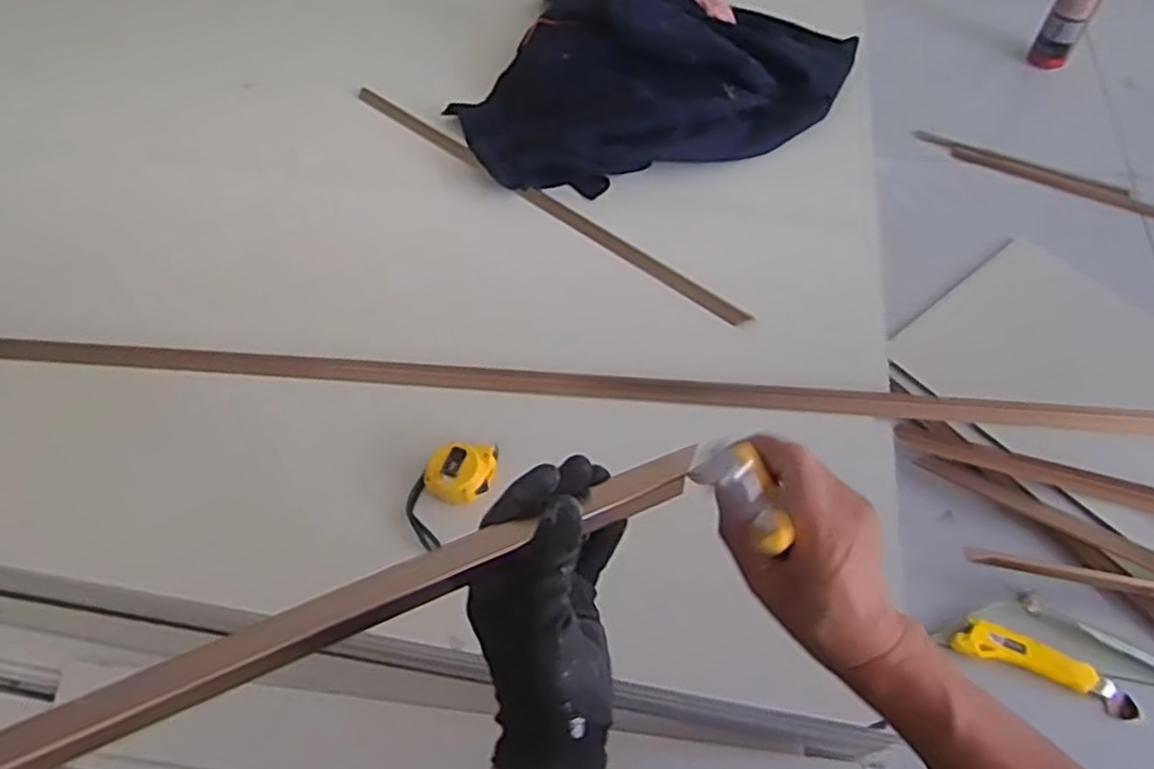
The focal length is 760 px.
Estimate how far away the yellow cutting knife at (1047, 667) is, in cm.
77.7
